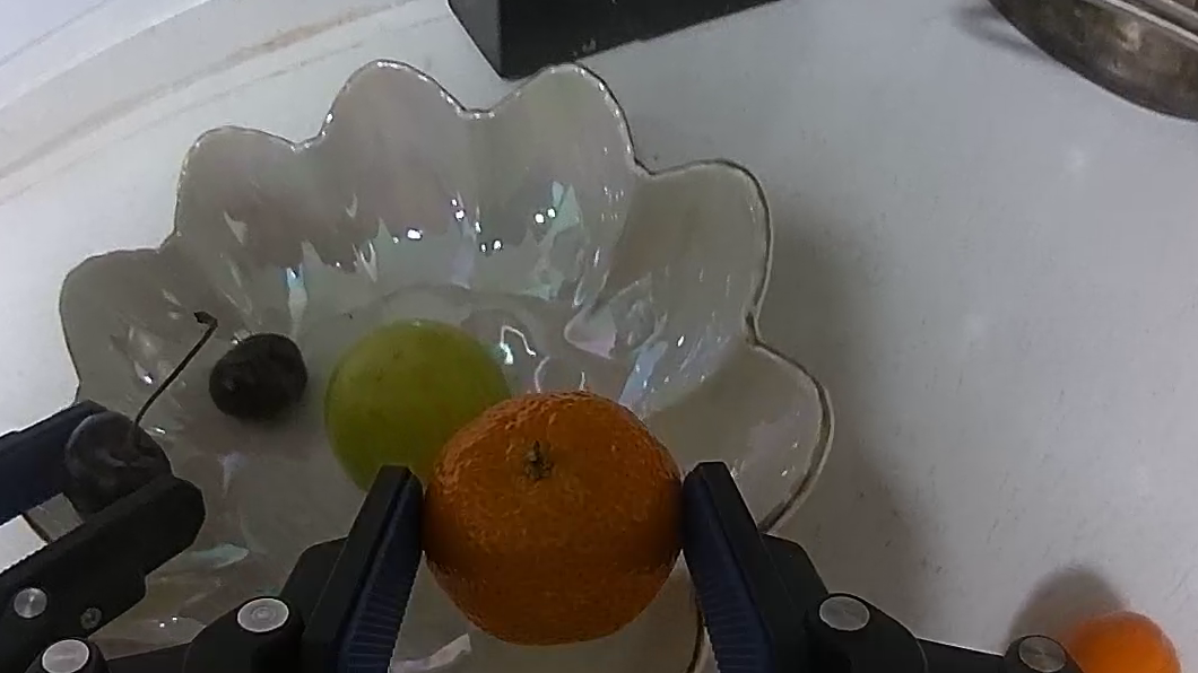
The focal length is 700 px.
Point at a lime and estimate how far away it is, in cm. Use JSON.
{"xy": [405, 385], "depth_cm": 15.9}
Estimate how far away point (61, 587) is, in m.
0.10
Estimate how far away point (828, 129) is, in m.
0.26
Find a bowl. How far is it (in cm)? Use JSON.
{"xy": [518, 221], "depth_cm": 20.3}
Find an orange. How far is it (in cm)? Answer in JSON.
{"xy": [549, 517], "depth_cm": 10.5}
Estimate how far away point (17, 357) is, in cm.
24.6
